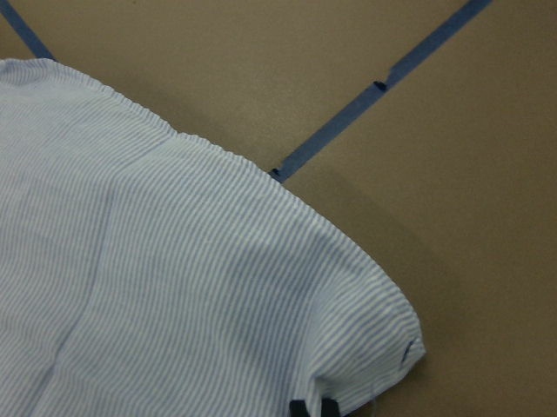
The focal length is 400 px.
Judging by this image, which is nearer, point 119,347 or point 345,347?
point 345,347

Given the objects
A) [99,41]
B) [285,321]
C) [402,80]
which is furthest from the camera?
[99,41]

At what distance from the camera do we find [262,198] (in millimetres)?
186

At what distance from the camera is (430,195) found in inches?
7.41

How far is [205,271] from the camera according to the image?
18.2 cm

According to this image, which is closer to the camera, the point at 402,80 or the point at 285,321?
the point at 285,321

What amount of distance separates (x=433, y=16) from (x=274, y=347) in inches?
7.92

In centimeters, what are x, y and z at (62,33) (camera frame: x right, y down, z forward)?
(-15.8, -12.7, 29.2)

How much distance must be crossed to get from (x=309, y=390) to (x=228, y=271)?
0.193ft

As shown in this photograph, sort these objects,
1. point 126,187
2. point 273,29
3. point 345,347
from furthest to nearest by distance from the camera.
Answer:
point 273,29 → point 126,187 → point 345,347

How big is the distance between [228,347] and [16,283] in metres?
0.111

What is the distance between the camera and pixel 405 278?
0.176 m

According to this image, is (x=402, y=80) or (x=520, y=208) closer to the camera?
(x=520, y=208)

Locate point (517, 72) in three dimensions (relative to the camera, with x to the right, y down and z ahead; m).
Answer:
(0.122, -0.069, 0.206)

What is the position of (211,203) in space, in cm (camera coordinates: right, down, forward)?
(-3.2, -0.2, 18.9)

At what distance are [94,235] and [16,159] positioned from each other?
0.206 feet

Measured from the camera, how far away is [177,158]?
0.200 meters

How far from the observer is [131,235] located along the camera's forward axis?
0.195 meters

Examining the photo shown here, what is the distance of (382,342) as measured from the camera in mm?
152

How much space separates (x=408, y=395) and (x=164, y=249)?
12.3 centimetres

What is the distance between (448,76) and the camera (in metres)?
0.213

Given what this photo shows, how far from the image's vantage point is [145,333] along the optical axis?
0.618 ft

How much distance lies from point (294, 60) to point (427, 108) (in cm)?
8.2
